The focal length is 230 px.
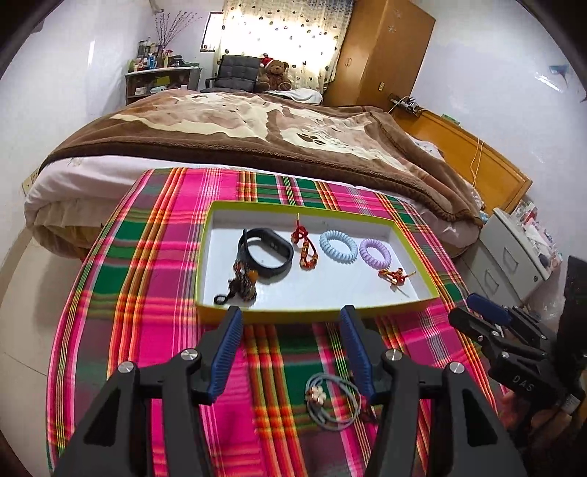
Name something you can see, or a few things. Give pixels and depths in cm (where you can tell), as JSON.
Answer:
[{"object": "brown blanket", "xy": [257, 132]}, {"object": "purple coil ring", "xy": [375, 253]}, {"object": "red knotted charm", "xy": [306, 248], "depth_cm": 26.4}, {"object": "shell", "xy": [317, 396], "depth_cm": 15.0}, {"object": "blue coil ring", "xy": [338, 247]}, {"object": "plaid cloth", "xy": [147, 257], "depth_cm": 21.6}]

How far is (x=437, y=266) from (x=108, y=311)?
468 millimetres

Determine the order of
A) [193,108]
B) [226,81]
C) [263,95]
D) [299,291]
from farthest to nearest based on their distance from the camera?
1. [226,81]
2. [263,95]
3. [193,108]
4. [299,291]

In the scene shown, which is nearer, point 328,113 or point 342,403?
point 342,403

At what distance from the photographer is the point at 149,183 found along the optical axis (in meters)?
0.306

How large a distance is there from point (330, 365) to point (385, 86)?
2218 mm

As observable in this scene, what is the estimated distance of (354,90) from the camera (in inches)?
61.98

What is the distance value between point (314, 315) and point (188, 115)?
91.8 centimetres

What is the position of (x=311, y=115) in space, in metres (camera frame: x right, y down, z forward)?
(0.142, -0.909, 1.293)

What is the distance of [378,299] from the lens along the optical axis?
0.253 meters

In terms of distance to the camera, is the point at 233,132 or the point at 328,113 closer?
the point at 233,132

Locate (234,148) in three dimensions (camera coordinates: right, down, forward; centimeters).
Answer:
(-13.0, -24.7, 48.1)

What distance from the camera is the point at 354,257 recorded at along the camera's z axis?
11.34 inches

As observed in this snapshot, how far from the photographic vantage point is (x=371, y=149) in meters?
1.018

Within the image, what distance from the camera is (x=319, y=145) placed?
83.4 centimetres

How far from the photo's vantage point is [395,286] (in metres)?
0.276

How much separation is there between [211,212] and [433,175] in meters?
1.026

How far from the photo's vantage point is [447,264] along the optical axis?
13.69 inches
